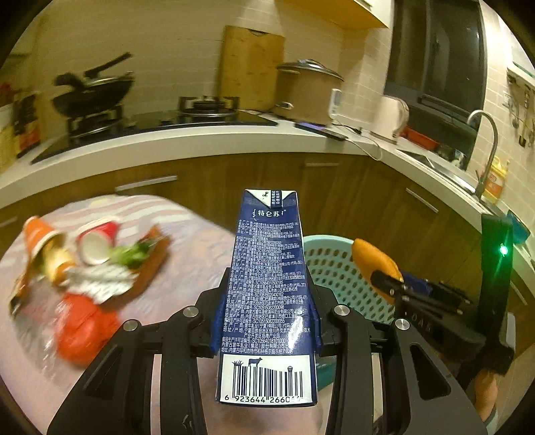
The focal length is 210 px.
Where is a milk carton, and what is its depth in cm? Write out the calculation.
Position in the image: (268, 284)
Opposite edges: (226, 297), (312, 300)
Size in the image = sqrt((312 - 226)^2 + (300 - 297)^2) = 86 px
Physical size ≈ 3.8 cm
Distance from the camera = focal length * physical size / size in the image = 210 * 3.8 / 86 = 9.3 cm
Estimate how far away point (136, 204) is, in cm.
32.5
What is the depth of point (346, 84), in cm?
97.7
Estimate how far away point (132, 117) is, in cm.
57.7
